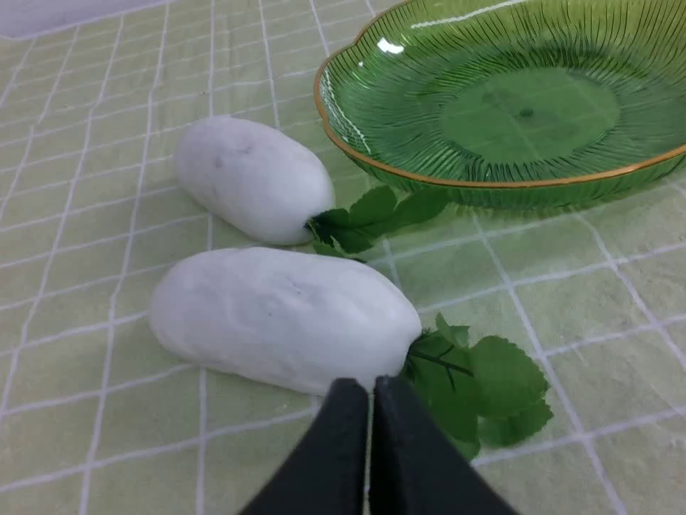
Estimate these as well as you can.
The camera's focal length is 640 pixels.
Measured from the camera, pixel 66,473 is 26.5 cm away.
Taking depth into account, pixel 684,459 and pixel 70,266 are 31.8 cm apart.
The 3D distance between pixel 606,278 and pixel 66,473 comes to 24.2 cm.
From the lens, pixel 307,466 is about 8.4 cm away.
Between pixel 317,21 and pixel 684,459, the nearer to the camera turns out to be pixel 684,459.
